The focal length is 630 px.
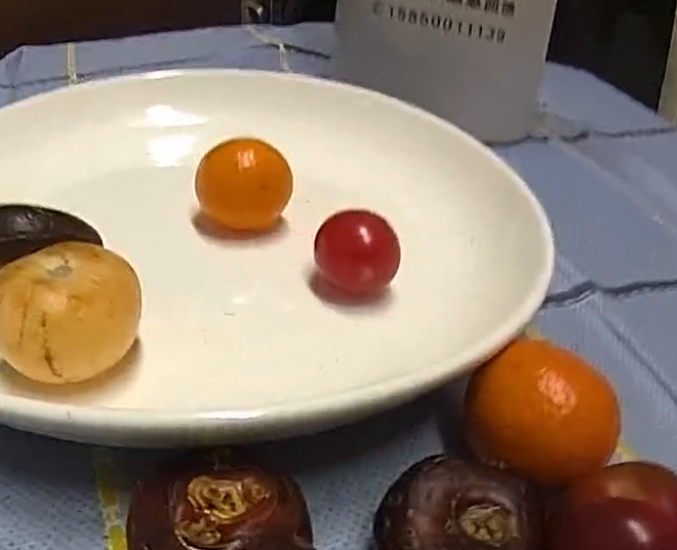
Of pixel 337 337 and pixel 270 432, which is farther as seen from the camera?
pixel 337 337

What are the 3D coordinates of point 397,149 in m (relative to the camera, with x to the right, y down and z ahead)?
(0.029, -0.061, 0.302)

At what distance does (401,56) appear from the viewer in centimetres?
36.5

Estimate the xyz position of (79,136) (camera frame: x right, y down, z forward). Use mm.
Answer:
(-123, -74, 290)

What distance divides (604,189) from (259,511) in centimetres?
31.9

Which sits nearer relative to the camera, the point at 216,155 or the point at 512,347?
the point at 512,347

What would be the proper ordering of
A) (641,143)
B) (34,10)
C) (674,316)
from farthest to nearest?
(34,10) → (641,143) → (674,316)

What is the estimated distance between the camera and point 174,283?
21.2 cm

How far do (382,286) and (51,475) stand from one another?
11.8cm

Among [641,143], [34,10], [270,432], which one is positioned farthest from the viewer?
[34,10]

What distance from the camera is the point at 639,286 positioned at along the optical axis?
274 millimetres

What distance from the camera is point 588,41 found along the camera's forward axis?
1.503m

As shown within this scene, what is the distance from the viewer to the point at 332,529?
14.6cm

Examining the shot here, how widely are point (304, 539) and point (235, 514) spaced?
1.6cm

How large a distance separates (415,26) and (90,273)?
0.268 metres

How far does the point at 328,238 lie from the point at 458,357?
71mm

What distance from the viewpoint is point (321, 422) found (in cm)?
13.7

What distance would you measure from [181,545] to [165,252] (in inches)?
5.24

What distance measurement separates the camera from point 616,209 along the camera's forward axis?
0.343 meters

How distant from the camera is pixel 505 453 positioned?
150 millimetres

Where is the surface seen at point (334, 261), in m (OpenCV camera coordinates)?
(-0.001, -0.004, 0.202)

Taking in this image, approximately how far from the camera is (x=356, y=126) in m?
0.314

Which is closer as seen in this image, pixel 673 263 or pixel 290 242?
pixel 290 242
